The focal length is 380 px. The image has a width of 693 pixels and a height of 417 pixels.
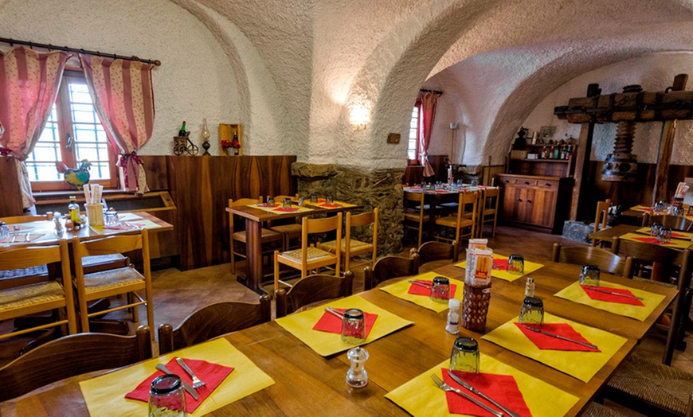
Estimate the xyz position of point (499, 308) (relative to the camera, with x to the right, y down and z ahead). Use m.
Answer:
(0.62, 0.40, 1.53)

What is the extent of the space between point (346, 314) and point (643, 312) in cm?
122

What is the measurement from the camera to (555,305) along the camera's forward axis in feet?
5.14

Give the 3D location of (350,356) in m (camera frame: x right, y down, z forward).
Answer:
(0.01, 0.40, 1.03)

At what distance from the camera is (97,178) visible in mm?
3967

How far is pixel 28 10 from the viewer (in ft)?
10.9

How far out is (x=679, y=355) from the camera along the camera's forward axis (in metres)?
2.55

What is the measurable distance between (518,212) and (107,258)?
628cm

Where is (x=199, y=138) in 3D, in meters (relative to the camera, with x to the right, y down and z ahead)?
(-1.72, -0.82, 4.41)

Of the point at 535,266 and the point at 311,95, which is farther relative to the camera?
the point at 311,95

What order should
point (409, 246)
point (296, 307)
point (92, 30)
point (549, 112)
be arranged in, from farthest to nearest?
point (549, 112) → point (409, 246) → point (92, 30) → point (296, 307)

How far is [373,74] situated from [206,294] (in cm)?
286

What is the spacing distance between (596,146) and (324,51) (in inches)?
201

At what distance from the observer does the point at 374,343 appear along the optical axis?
124cm

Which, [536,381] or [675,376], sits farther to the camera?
[675,376]

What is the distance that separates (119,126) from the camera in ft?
12.5

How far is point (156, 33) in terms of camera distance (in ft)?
13.0

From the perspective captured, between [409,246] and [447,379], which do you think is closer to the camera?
[447,379]

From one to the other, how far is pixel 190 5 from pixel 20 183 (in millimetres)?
2376

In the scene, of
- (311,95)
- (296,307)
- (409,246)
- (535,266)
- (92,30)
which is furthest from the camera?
(409,246)

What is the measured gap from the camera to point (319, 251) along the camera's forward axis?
344 cm

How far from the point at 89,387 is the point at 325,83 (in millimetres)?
4008

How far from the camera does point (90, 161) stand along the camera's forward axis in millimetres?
3904
